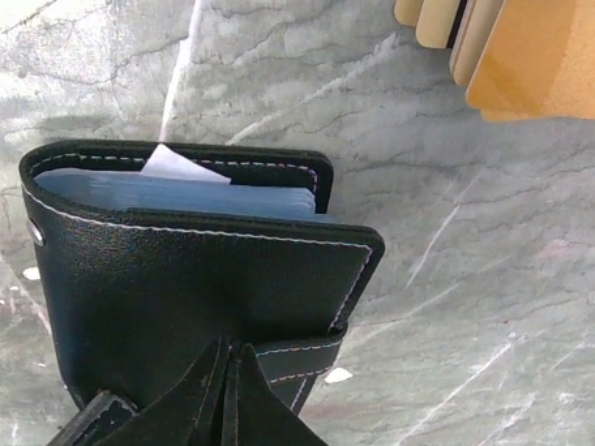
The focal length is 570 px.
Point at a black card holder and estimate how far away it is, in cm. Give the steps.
Location: (165, 281)
Endpoints: (41, 272), (368, 280)
Apparent size = sqrt((368 - 41)^2 + (280 - 272)^2) = 327 px
Actual size: about 8.0 cm
Distance = focal length * actual size / apparent size = 570 * 8.0 / 327 = 13.9 cm
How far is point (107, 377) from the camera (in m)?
0.17
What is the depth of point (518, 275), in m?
0.16
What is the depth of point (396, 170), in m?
0.14
